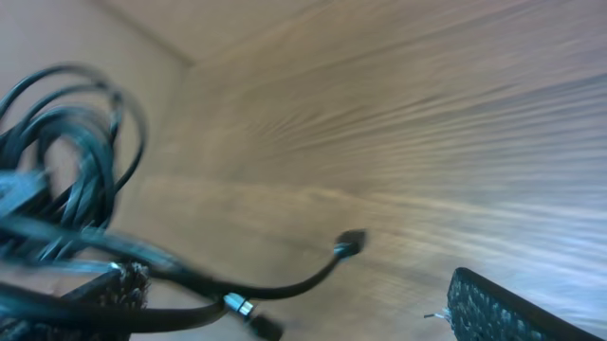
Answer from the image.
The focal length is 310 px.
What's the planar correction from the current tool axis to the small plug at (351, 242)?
5.6 cm to the right and 15.2 cm down
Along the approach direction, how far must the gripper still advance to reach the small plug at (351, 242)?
21.4 cm
